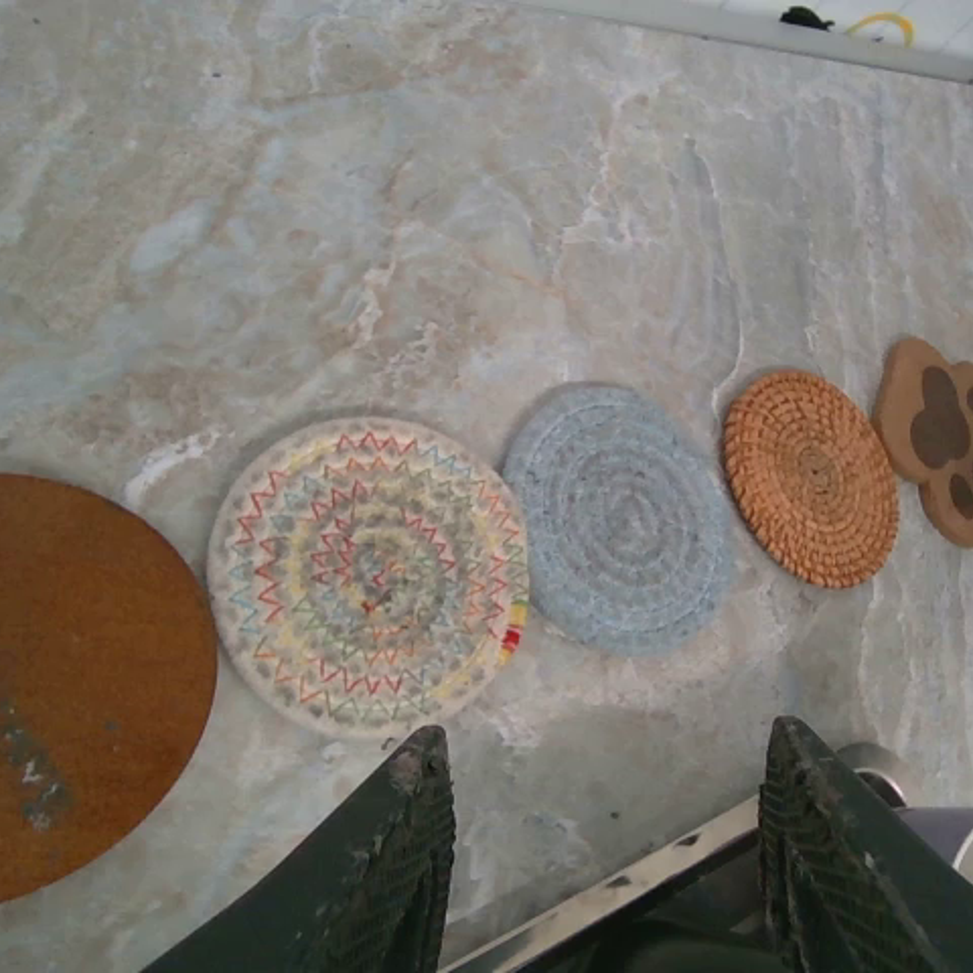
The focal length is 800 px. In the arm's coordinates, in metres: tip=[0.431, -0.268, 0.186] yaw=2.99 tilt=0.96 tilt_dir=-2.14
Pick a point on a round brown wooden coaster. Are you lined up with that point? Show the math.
Round brown wooden coaster: at (53, 680)
Spot straight below the gripper: (312, 783)
Gap right in the image ≈ -0.071 m
Gap up in the image ≈ 0.025 m
Image right, in the arm's axes = (cos(yaw), sin(yaw)) = (cos(2.99), sin(2.99)) = (-0.989, 0.151)
Image up, in the arm's axes = (-sin(yaw), cos(yaw)) = (-0.151, -0.989)
Move = gap right × image right + gap up × image up = -0.071 × (-0.989, 0.151) + 0.025 × (-0.151, -0.989) = (0.066, -0.035) m
New position = tip + move = (0.431, -0.268) + (0.066, -0.035) = (0.497, -0.303) m
Length of the move = √(0.066² + (-0.035)²) = 0.075 m
Lined up (within 0.02 m)? 0.075 ≥ 0.02, so no
